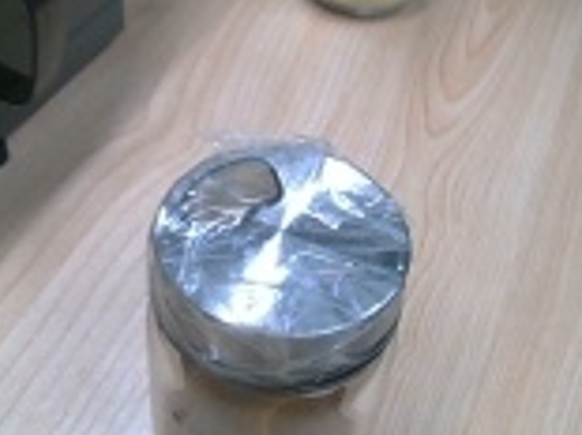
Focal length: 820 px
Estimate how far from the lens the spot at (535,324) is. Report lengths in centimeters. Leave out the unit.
34.3
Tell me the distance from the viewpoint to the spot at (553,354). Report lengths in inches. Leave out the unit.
13.1
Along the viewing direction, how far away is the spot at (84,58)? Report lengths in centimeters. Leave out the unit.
43.3
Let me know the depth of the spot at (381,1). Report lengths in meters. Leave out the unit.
0.486
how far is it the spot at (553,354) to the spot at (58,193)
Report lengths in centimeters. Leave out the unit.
22.1
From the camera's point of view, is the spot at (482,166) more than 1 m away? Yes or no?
No.
